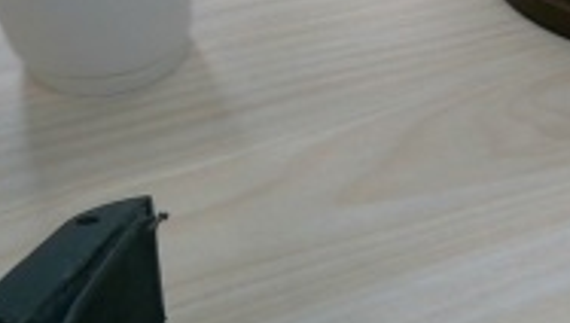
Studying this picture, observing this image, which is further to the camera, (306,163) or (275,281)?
(306,163)

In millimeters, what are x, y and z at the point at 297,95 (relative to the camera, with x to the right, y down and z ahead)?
(5, -22, 230)

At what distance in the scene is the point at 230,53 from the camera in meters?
0.25

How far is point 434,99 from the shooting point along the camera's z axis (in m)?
0.23

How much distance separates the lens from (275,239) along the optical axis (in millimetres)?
184

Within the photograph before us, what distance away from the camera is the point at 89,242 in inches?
3.35

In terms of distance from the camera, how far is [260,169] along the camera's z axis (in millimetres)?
204

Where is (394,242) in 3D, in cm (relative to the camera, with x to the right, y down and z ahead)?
(3.1, 2.3, 18.2)

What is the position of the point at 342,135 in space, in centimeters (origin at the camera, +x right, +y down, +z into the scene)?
(1.9, -0.8, 21.5)

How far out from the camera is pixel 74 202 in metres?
0.20

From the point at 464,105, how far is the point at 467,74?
0.060ft

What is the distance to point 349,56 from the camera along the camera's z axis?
247 mm

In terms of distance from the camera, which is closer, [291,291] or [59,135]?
[291,291]

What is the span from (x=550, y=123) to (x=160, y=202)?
13.1 centimetres

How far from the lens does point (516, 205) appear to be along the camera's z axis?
0.626ft

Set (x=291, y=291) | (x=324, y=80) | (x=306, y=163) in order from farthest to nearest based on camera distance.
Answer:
(x=324, y=80) > (x=306, y=163) > (x=291, y=291)

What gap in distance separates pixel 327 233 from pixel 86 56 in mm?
98

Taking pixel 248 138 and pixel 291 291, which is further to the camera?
pixel 248 138

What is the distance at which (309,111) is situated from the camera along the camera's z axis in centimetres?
22.3

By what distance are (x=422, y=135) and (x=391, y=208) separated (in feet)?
0.11

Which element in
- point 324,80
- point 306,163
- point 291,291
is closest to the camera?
point 291,291

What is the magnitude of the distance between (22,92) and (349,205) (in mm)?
118
